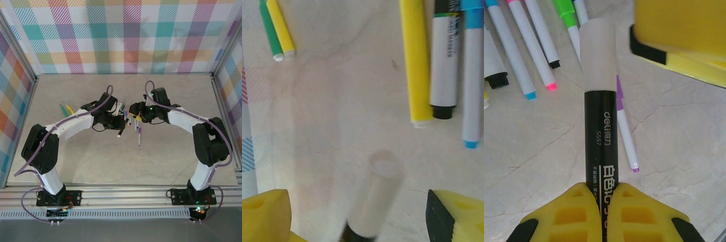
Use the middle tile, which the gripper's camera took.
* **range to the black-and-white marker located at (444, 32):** 17.2 centimeters
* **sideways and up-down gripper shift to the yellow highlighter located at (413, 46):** 3.9 centimeters right / 1.7 centimeters up
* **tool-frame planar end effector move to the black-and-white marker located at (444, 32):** 5.3 centimeters right / 3.2 centimeters up
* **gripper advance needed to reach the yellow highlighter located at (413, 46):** 12.4 centimeters
